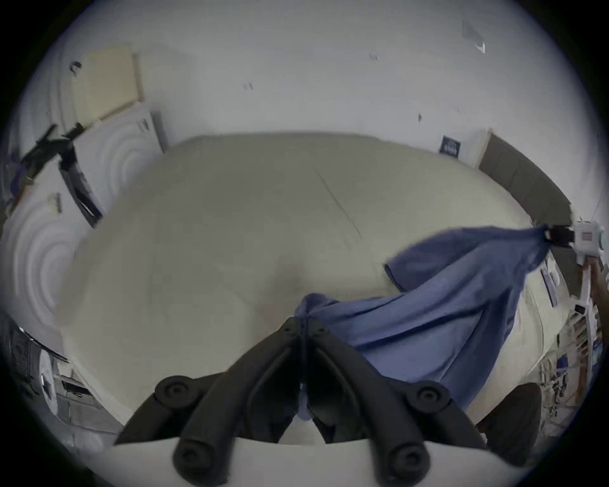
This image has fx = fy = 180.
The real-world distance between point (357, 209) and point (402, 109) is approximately 858 mm.
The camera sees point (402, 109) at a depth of 721 mm.
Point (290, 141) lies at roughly 724 mm from the camera.
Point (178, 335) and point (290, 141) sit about 805 mm from each other.
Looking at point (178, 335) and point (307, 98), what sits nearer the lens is point (178, 335).
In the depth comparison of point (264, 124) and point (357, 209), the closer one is point (357, 209).
